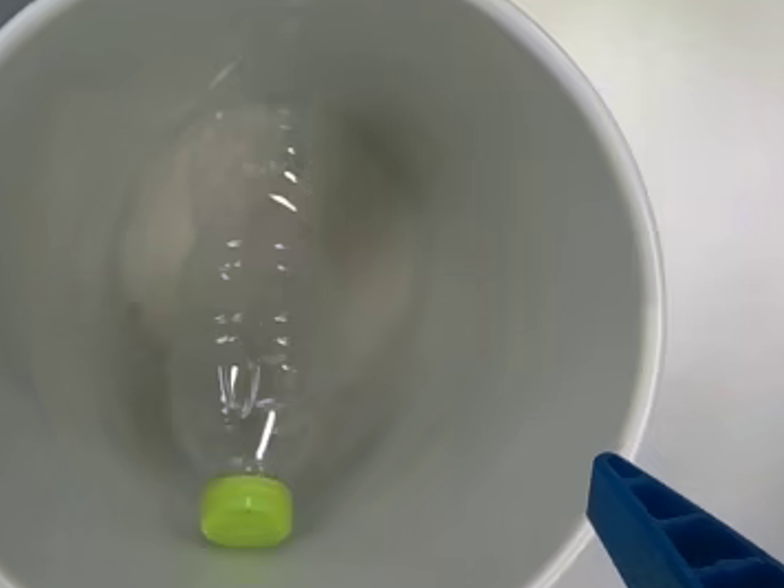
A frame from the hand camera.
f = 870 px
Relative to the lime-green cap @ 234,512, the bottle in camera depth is farther.
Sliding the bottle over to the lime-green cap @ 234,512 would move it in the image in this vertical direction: down.
